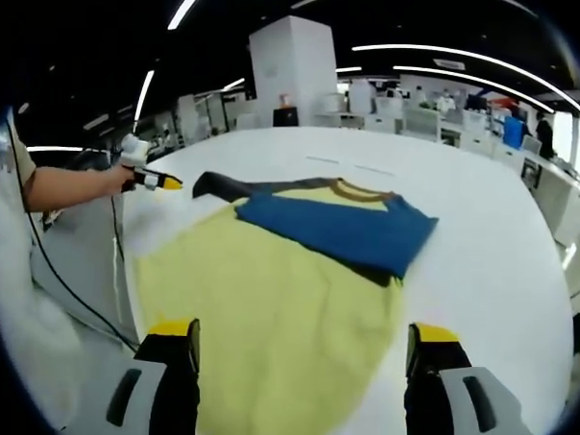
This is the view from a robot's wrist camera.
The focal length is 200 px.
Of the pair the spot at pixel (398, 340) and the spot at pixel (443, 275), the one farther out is the spot at pixel (443, 275).
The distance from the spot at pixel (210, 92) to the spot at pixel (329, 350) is 6096 mm.
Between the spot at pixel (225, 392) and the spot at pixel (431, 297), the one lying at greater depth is the spot at pixel (431, 297).
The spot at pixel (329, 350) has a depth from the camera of 129 mm.
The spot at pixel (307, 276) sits 196 mm from the camera.
